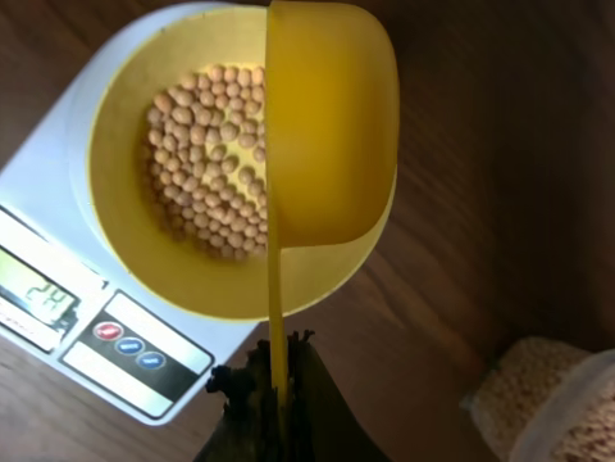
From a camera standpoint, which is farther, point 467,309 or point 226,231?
point 467,309

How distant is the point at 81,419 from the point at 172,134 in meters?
0.185

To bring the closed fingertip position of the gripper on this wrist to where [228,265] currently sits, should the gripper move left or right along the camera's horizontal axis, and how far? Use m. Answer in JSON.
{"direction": "left", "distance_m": 0.029}

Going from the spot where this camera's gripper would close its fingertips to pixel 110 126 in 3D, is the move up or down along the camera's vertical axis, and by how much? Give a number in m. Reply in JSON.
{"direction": "up", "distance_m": 0.073}

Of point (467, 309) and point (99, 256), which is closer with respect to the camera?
point (99, 256)

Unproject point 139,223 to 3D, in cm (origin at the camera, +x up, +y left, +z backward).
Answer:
(0.3, 7.1, -16.9)

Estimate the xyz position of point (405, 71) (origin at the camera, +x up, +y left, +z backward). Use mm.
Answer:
(95, -58, -252)

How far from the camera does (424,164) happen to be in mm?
267

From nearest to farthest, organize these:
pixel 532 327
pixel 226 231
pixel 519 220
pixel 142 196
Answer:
1. pixel 142 196
2. pixel 226 231
3. pixel 519 220
4. pixel 532 327

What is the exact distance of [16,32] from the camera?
0.635 ft

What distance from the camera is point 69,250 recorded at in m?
0.201

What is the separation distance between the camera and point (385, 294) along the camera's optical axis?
0.278 meters

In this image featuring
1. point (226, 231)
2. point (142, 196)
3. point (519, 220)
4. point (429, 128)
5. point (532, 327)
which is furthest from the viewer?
point (532, 327)

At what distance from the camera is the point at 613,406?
0.239 metres

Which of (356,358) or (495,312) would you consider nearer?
(356,358)

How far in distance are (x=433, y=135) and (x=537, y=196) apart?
0.296 ft

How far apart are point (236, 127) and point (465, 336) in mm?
219

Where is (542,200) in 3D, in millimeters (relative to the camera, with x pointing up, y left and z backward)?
(21, -159, -296)

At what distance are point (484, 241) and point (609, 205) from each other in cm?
10.0

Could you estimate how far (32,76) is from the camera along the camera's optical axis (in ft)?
0.653

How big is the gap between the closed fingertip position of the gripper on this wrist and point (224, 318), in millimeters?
73

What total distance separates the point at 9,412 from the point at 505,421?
299 mm

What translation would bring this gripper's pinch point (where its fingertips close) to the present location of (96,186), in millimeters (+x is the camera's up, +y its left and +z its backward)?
(51, 68, -51)

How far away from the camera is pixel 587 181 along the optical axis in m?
0.303

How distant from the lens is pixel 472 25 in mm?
258

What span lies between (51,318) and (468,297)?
26.0 centimetres

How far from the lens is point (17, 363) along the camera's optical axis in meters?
0.224
